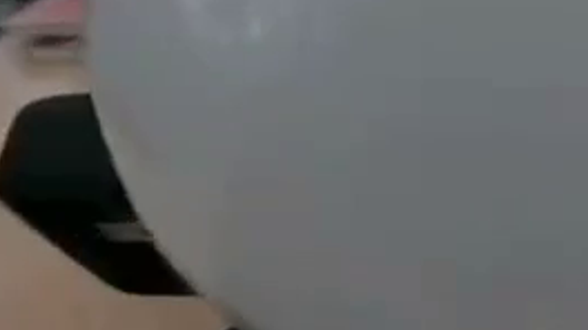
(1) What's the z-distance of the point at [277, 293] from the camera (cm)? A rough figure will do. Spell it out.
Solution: Five centimetres.
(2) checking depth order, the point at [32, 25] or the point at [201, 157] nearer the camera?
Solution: The point at [201, 157].
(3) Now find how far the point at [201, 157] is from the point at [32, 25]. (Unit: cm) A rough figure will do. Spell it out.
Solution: Forty-five centimetres.
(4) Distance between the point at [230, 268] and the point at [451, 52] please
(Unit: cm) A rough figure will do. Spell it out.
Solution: Two centimetres.
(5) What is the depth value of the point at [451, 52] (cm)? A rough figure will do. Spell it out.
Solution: Five centimetres.
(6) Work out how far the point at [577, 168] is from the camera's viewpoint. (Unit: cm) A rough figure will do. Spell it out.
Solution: Five centimetres.
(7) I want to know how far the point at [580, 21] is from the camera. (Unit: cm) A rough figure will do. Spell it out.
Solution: Five centimetres.
